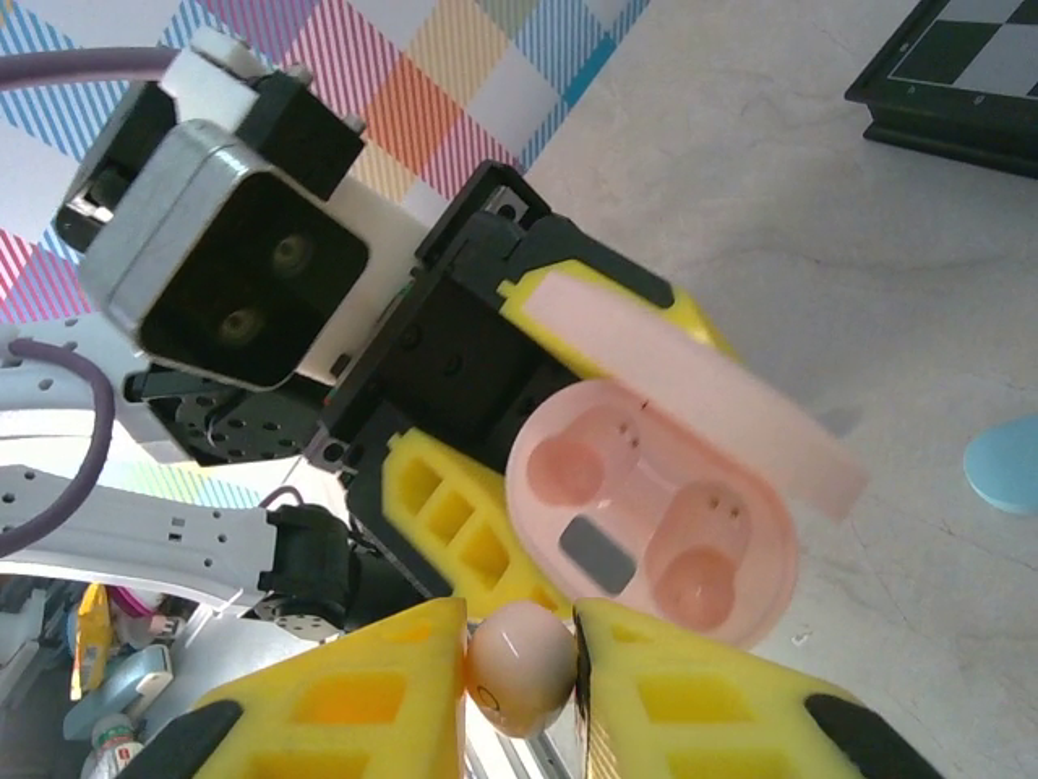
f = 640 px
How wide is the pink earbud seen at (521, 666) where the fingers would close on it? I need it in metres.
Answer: 0.015 m
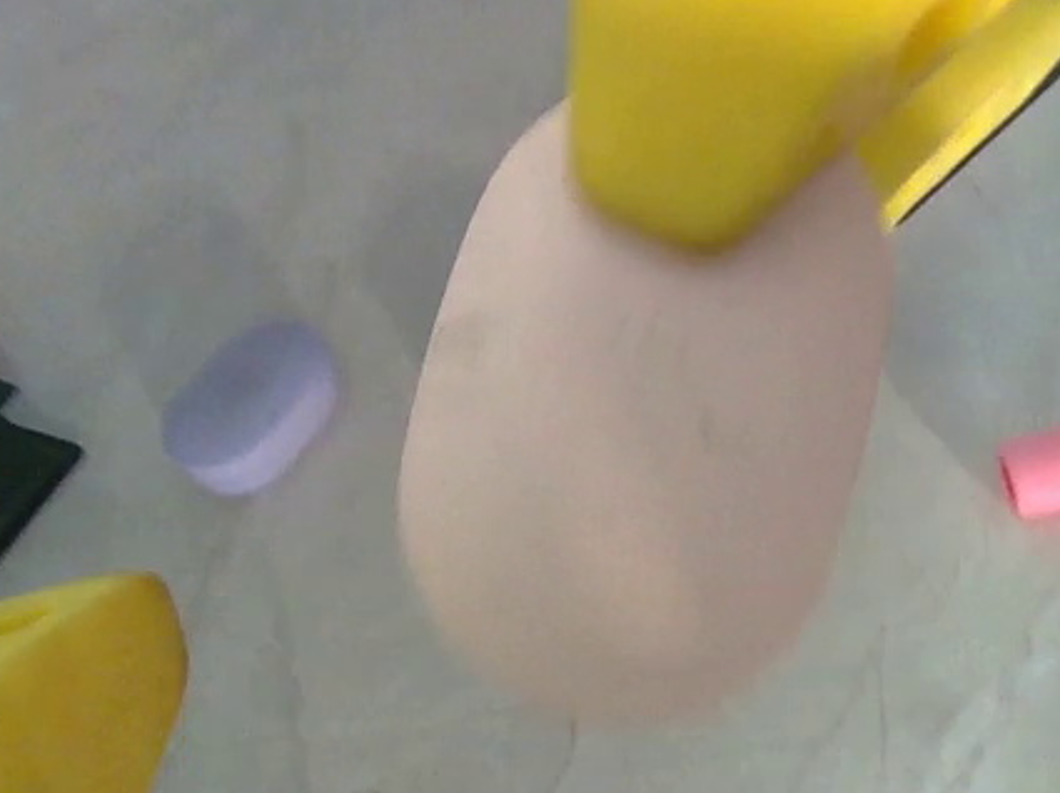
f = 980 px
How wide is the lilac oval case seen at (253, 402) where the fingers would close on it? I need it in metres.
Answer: 0.058 m
